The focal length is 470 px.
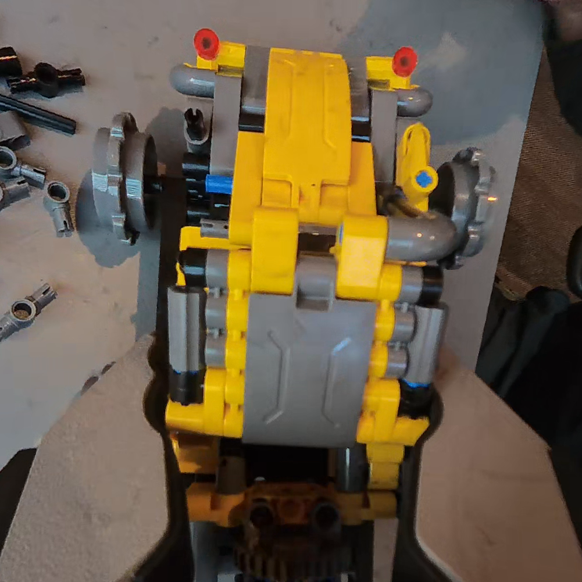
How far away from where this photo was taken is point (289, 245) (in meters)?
0.093

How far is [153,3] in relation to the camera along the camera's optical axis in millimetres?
206

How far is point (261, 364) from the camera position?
96 millimetres

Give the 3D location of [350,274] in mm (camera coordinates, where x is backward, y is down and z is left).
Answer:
(-92, -2, -12)

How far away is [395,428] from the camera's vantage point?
99mm

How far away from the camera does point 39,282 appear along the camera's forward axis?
16.5cm

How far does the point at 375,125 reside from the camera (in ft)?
0.476

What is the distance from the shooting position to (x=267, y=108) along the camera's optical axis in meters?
0.137

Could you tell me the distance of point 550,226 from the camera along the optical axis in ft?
4.796

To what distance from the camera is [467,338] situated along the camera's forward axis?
10.18 inches
